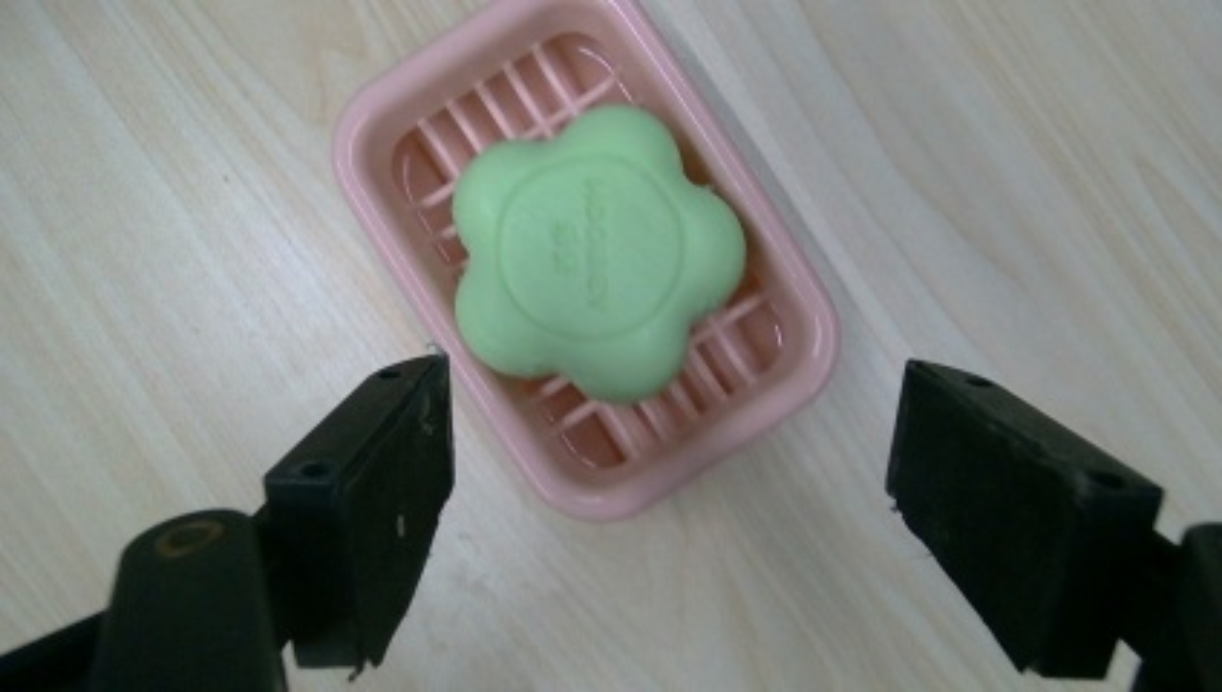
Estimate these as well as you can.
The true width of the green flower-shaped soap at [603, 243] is 58mm.
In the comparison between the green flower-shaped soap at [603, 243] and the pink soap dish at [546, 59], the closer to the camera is the green flower-shaped soap.
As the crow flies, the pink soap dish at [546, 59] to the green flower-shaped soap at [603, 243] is 66mm.
